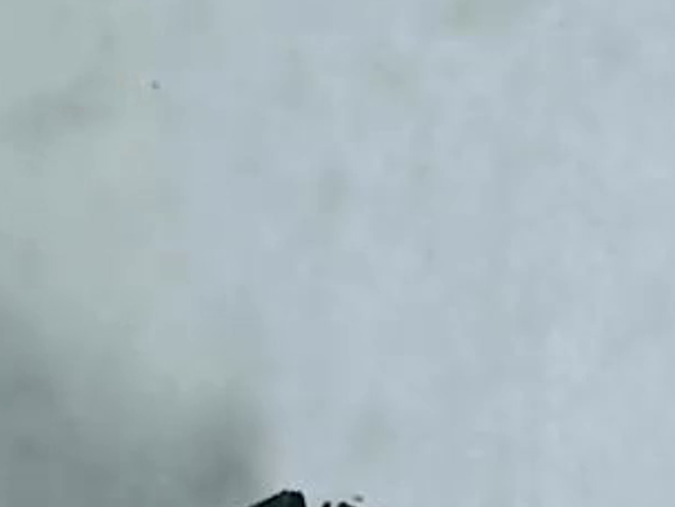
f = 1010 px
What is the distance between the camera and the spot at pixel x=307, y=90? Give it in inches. Approx. 5.9 inches
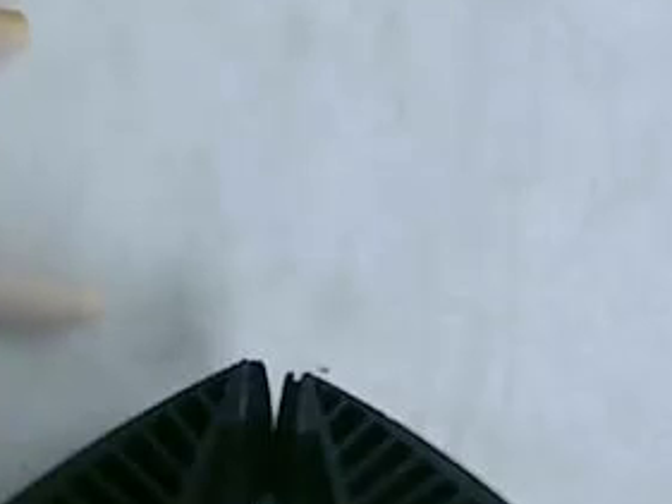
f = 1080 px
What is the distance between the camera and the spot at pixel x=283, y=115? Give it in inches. Approx. 5.9 inches
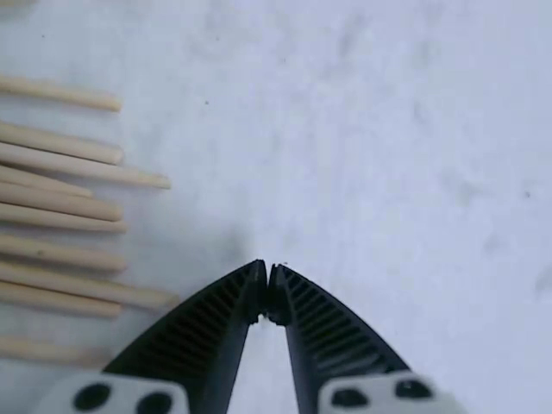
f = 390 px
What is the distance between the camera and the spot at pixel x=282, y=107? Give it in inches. Approx. 5.9 inches
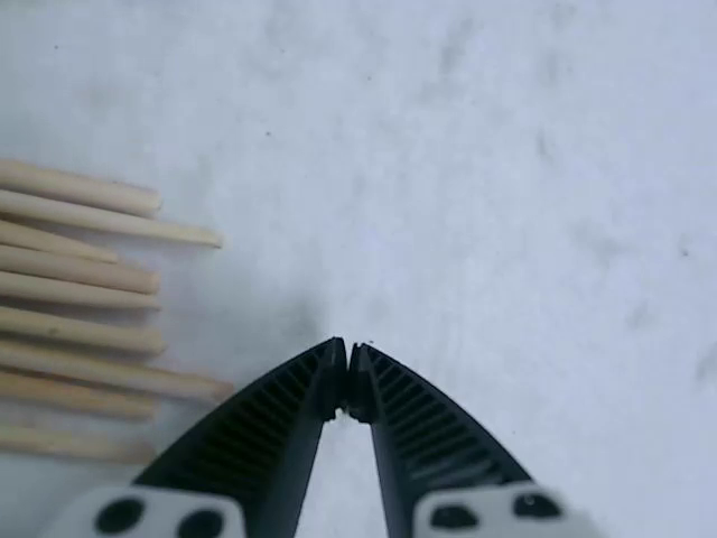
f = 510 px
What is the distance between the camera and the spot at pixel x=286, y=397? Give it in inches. Approx. 4.2 inches
